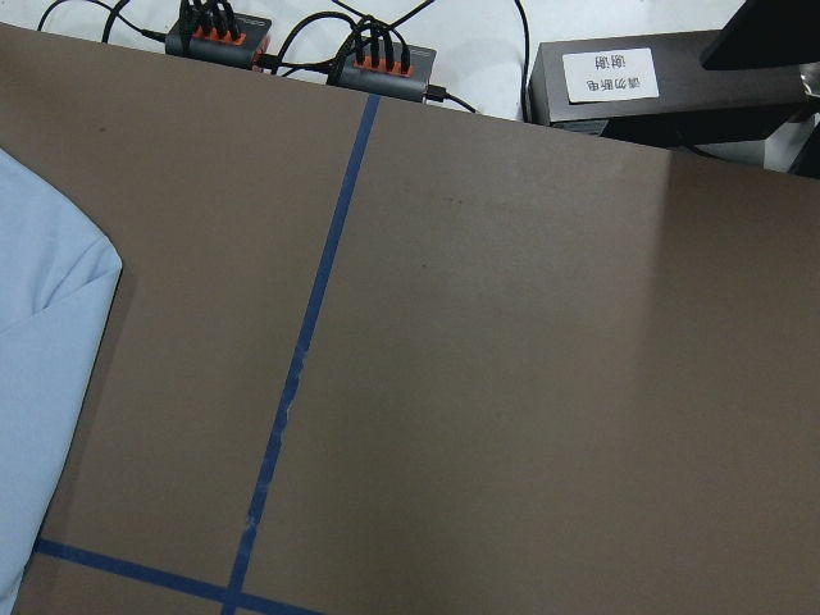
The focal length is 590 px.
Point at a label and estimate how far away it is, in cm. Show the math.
Location: (619, 73)
Edge pixels: (567, 79), (654, 72)
Apparent size = sqrt((654 - 567)^2 + (79 - 72)^2) = 87 px
Real size ≈ 7.8 cm
Distance = focal length * real size / apparent size = 590 * 7.8 / 87 = 52.9 cm
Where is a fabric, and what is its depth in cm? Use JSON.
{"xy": [60, 268], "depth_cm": 47.3}
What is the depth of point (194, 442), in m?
0.44
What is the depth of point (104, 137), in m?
0.50
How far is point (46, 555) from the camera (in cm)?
42.5
